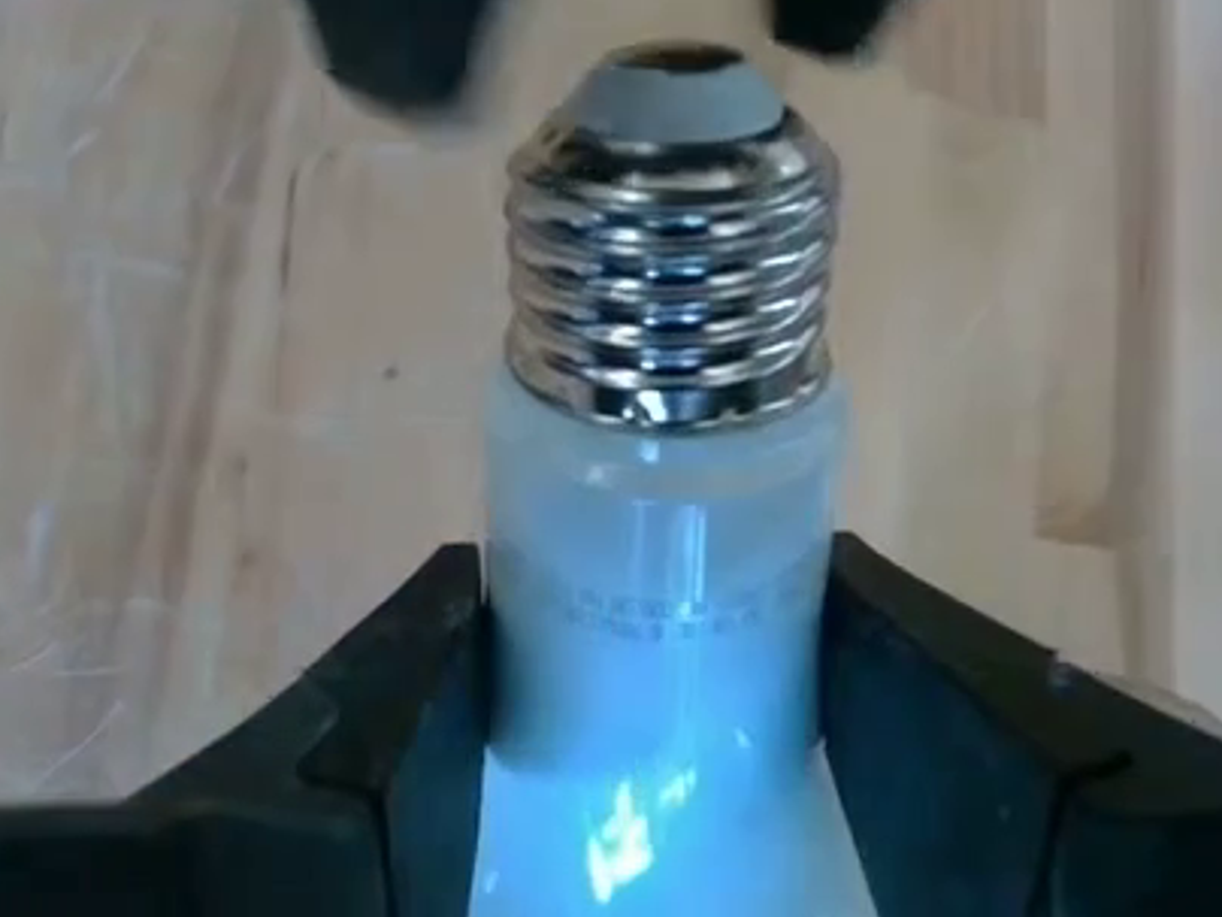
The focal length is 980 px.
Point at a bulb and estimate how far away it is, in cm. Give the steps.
Pixel: (666, 854)
Edge pixels: (492, 505), (834, 501)
Apparent span = √((834 - 492)² + (505 - 501)²) = 342 px
True span ≈ 3.0 cm
Distance from the camera = focal length × true span / apparent span = 980 × 3.0 / 342 = 8.6 cm
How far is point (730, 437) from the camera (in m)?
0.079
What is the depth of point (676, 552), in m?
0.079
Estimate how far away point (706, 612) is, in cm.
8.1
